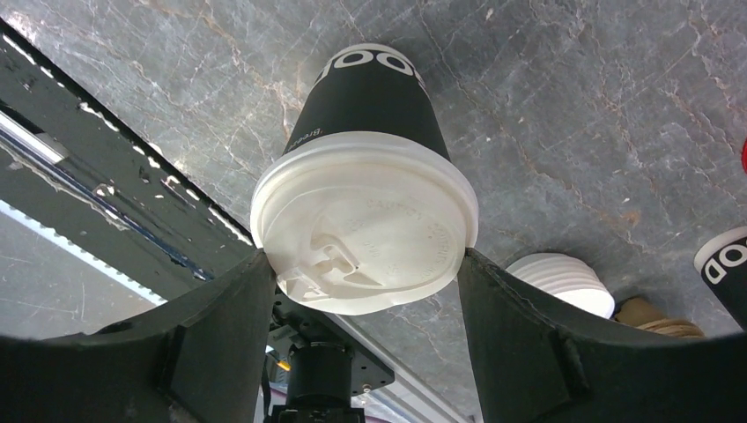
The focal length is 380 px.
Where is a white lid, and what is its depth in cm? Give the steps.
Position in the image: (364, 219)
Opposite edges: (263, 247), (473, 190)
Apparent size = sqrt((473 - 263)**2 + (247 - 190)**2) = 218 px
True size ~ 7.6 cm
Depth = focal length * true size / apparent size = 380 * 7.6 / 218 = 13.2 cm
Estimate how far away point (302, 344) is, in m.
0.384
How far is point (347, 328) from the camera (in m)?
0.394
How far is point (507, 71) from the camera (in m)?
0.233
